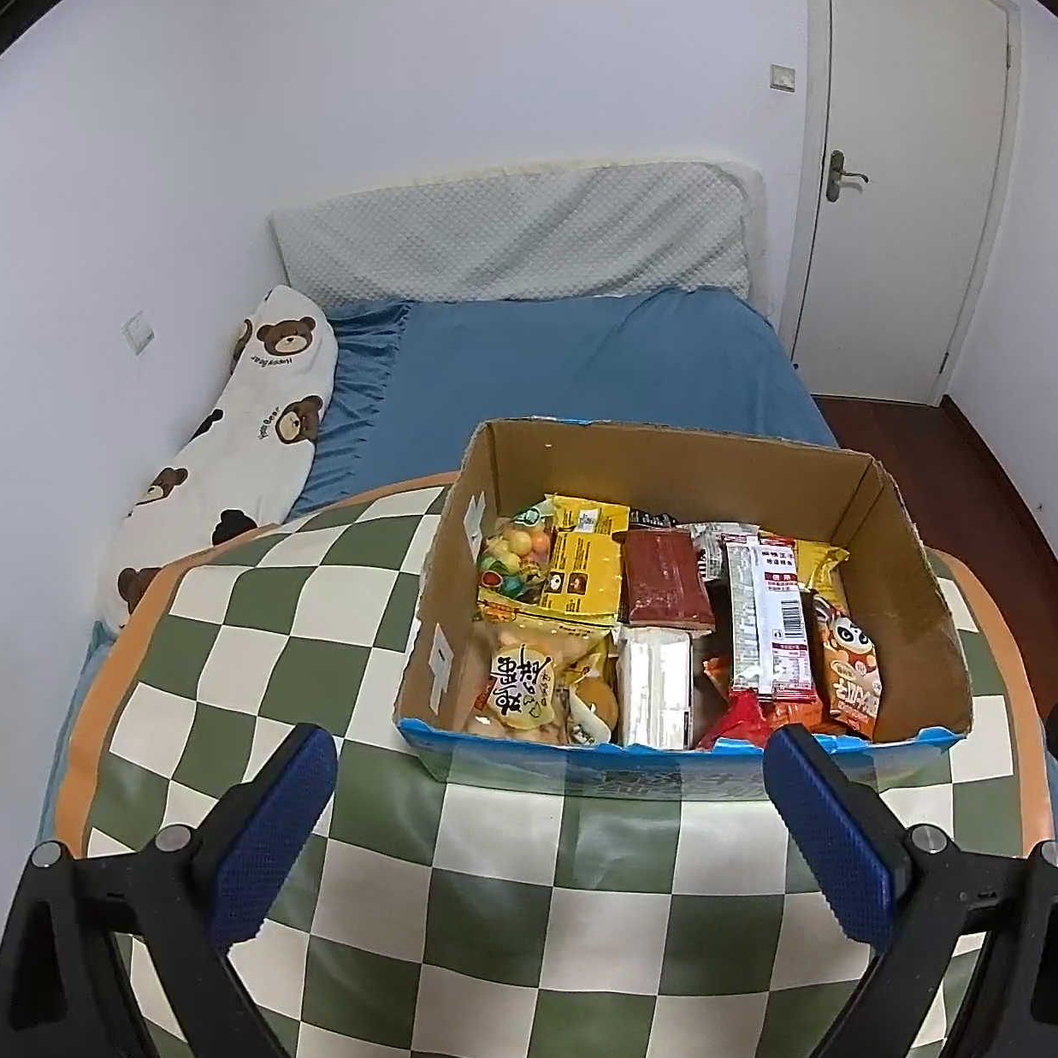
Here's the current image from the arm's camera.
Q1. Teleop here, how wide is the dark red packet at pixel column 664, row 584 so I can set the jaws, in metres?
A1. roughly 0.057 m

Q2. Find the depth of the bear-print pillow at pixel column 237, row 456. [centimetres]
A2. roughly 102.0 cm

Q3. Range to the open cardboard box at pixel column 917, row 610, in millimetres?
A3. roughly 315 mm

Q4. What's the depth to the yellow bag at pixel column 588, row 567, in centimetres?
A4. roughly 39.1 cm

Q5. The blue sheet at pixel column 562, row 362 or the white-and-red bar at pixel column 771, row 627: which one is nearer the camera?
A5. the white-and-red bar

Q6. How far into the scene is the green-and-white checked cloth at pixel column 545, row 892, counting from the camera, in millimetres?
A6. roughly 298 mm

